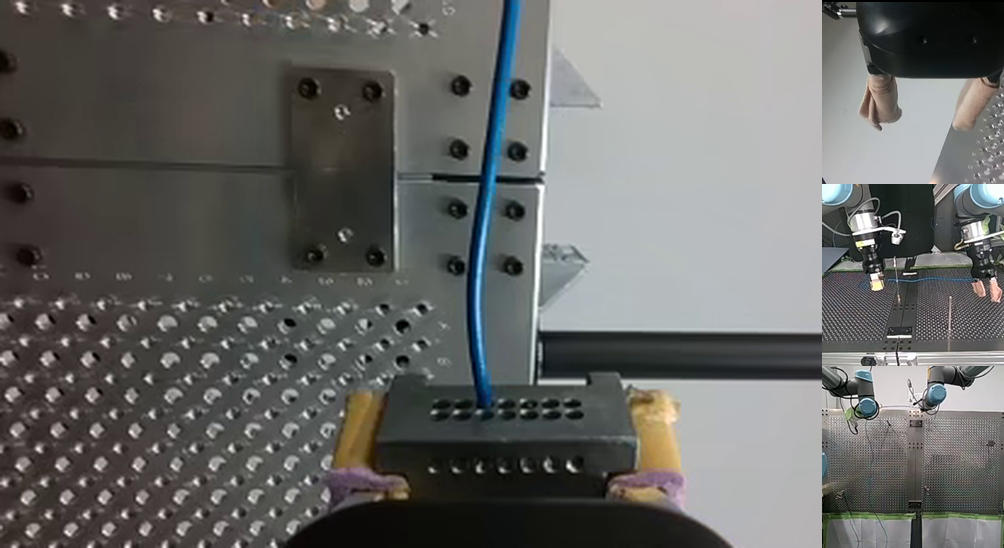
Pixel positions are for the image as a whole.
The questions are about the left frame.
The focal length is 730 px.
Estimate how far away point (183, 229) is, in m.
0.372
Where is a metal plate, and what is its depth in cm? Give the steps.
Location: (339, 171)
Edges: (340, 69), (340, 271)
Span in pixels = 271 − 69 = 202 px
Physical span ≈ 9.9 cm
Distance = focal length × physical span / span in pixels = 730 × 9.9 / 202 = 35.8 cm
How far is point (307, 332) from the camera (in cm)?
39.3
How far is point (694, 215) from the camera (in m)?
0.429
